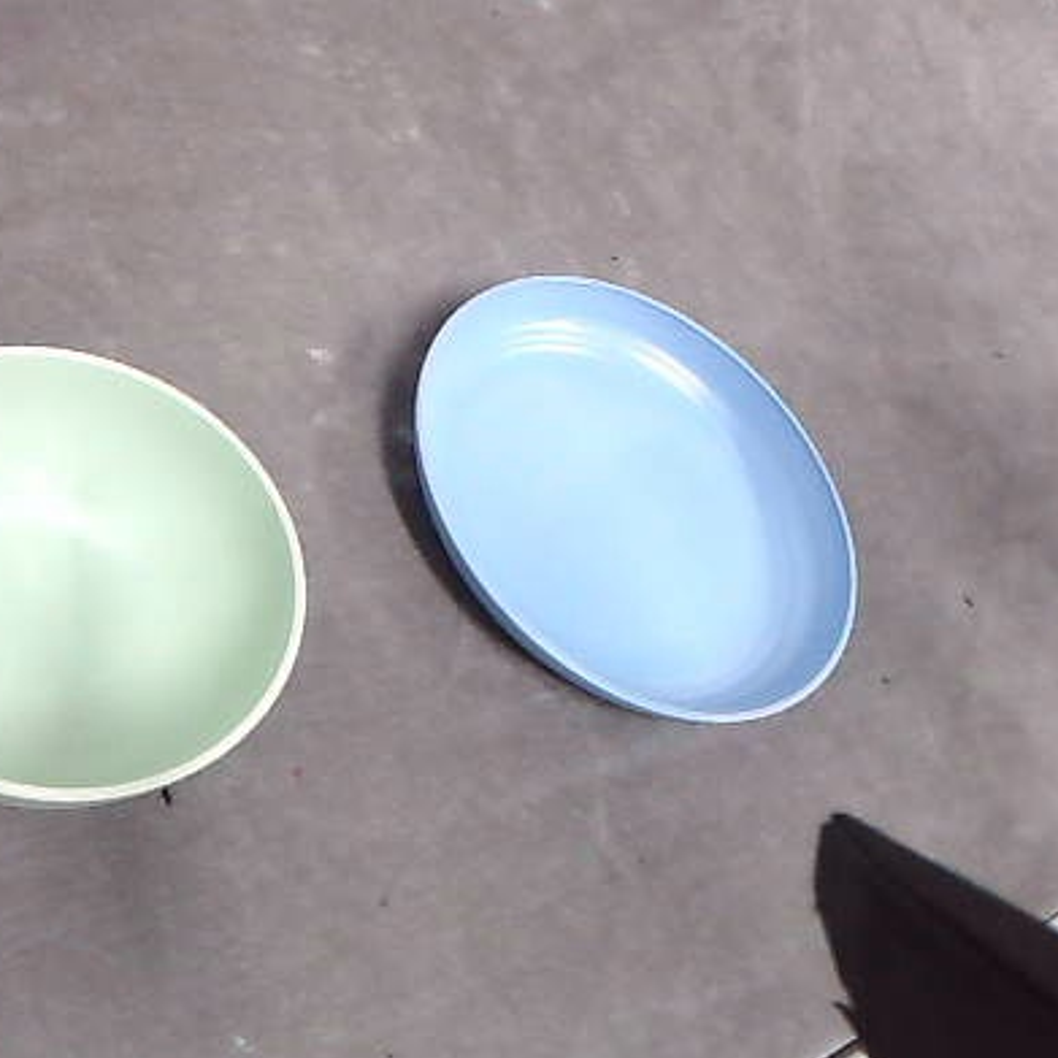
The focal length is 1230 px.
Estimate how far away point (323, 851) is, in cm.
37.9
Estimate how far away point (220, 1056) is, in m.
0.338
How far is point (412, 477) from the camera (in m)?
0.463
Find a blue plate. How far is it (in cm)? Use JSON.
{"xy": [634, 504], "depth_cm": 49.7}
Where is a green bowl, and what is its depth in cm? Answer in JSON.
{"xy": [44, 580], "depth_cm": 38.8}
